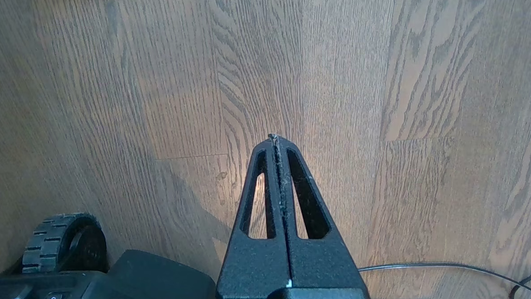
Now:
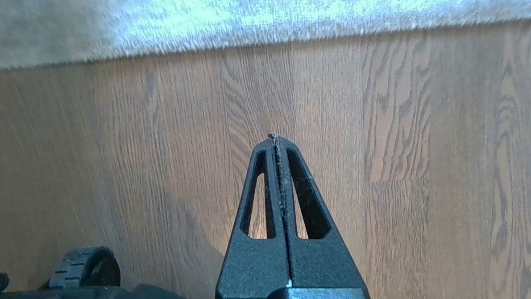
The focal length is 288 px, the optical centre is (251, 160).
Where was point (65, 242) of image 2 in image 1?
[39, 206]
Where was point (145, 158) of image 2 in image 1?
[117, 114]
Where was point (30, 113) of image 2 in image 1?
out of view
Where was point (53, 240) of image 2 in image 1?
[25, 204]
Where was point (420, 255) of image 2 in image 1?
[428, 217]
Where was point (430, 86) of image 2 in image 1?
[480, 20]
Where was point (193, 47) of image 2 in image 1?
out of view
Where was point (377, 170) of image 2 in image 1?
[396, 128]
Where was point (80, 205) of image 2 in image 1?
[48, 168]
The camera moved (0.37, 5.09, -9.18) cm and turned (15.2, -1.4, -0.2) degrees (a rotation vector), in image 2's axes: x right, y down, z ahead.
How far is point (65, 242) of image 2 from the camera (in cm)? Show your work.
In image 1: (39, 206)
Lens distortion: small
Without the rotation = (39, 206) rotated by (-15.2, 1.4, 0.2) degrees = (33, 287)
Parallax in y = 287 − 242 = 45 px
Pixels from centre = 287 − 160 = 127 px
Depth = (focal length × move down − pixels from centre × move ahead) / parallax = (288 × 5.09 − 127 × (-9.18)) / 45 = (1465.92 − (-1165.86)) / 45 = 2631.78 / 45 = 58.5 cm
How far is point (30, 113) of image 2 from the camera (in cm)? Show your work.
In image 1: out of view, so can't triangulate
Depth by eye ≈ 54.0 cm
